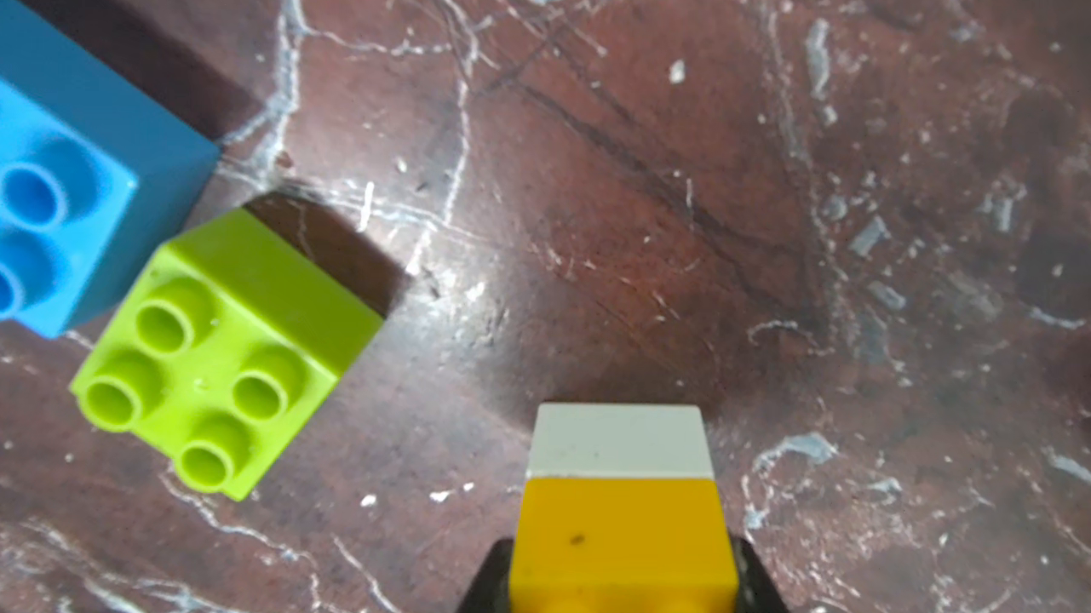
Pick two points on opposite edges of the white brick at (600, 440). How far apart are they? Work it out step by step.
Physical span ≈ 3.2 cm
Edge pixels: (532, 440), (707, 441)
Apparent span = sqrt((707 - 532)^2 + (441 - 440)^2) = 175 px
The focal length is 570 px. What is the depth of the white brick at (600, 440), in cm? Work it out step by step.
Distance = focal length * physical span / apparent span = 570 * 3.2 / 175 = 10.4 cm
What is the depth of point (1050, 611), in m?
0.131
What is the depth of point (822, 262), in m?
0.105
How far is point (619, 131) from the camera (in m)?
0.098
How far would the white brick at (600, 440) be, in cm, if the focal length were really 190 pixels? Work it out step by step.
Distance = focal length * physical span / apparent span = 190 * 3.2 / 175 = 3.5 cm
